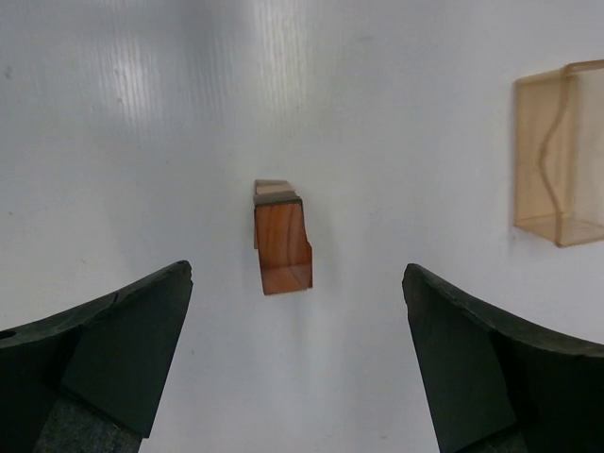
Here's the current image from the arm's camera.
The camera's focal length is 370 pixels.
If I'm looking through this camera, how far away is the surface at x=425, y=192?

about 37.7 centimetres

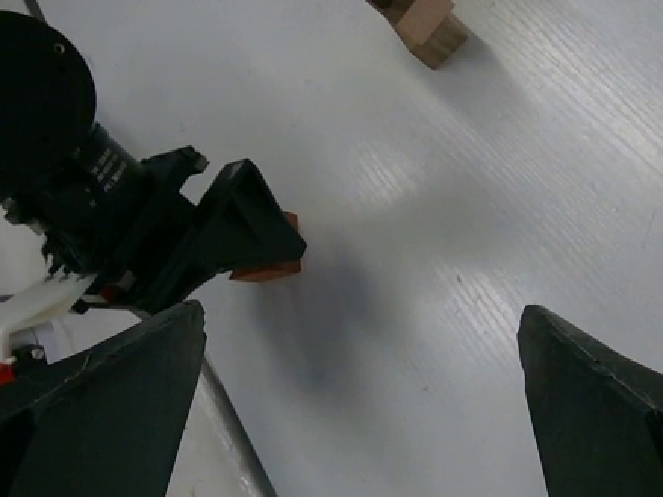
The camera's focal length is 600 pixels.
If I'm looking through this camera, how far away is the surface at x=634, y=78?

about 29.7 centimetres

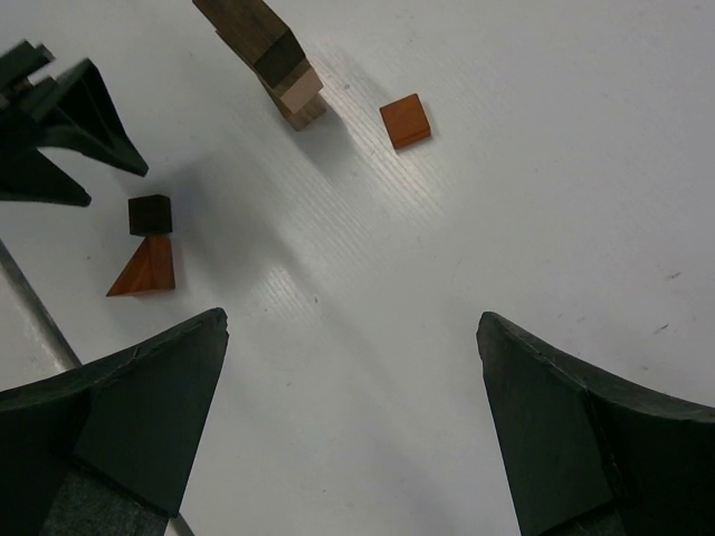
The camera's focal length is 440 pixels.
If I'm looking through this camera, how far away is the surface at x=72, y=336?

about 37.4 centimetres

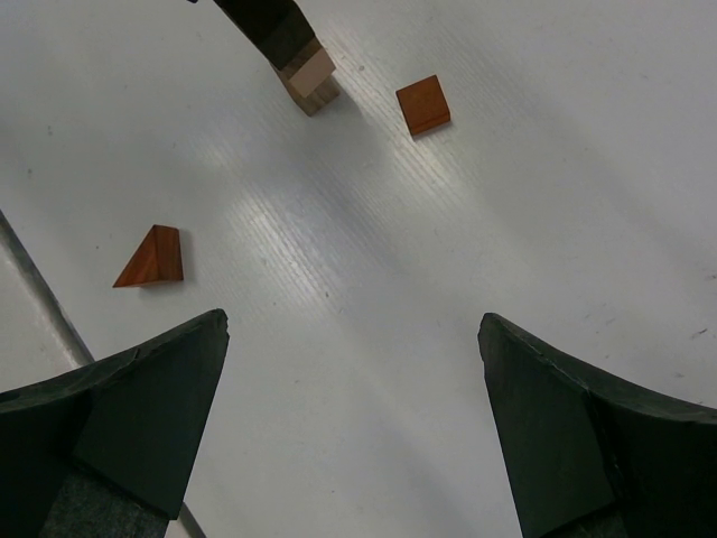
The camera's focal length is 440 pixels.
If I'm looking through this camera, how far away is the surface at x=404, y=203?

about 31.3 centimetres

